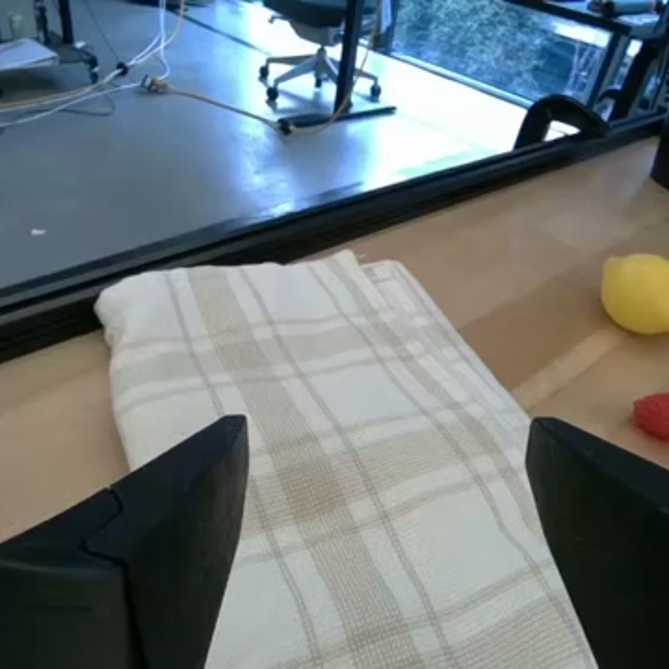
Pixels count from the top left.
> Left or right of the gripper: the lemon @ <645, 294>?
The lemon @ <645, 294>? right.
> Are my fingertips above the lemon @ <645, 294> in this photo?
No.
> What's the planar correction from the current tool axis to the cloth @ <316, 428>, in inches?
The gripper should go 0.5 inches left and 2.5 inches down.
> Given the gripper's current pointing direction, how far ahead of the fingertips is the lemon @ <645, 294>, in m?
Estimated 0.231 metres.
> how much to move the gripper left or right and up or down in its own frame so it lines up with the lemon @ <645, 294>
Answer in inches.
Shift 6.8 inches right and 1.4 inches down.
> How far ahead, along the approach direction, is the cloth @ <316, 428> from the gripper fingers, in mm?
Something like 122 millimetres.
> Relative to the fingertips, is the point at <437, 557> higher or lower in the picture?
The point at <437, 557> is lower in the picture.
